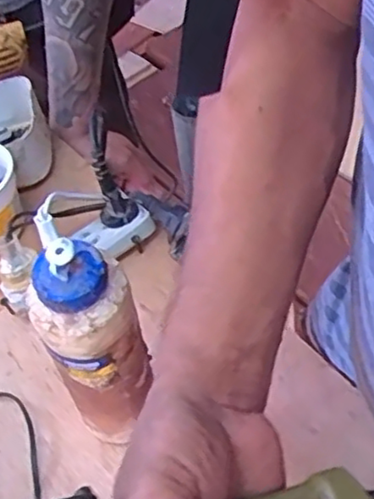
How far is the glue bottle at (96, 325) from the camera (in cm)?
43.1
